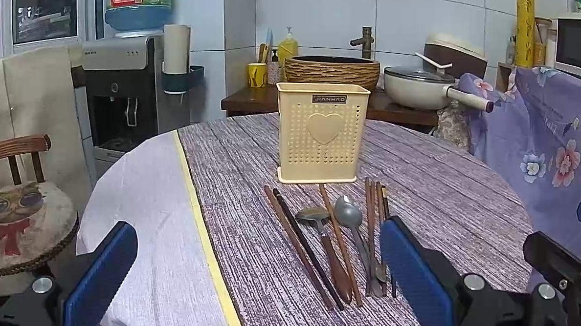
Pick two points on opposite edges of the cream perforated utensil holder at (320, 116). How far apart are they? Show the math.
True size ≈ 13.4 cm
Edges: (279, 132), (362, 134)
Size in the image = √((362 − 279)² + (134 − 132)²) = 83 px
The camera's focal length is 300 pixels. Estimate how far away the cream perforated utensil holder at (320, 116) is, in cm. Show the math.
Depth = focal length × true size ÷ size in the image = 300 × 13.4 ÷ 83 = 48.4 cm
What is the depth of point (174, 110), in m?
1.105
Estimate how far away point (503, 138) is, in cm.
77.9
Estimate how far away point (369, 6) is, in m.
1.267
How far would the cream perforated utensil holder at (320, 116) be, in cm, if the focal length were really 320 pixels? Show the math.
Depth = focal length × true size ÷ size in the image = 320 × 13.4 ÷ 83 = 51.7 cm
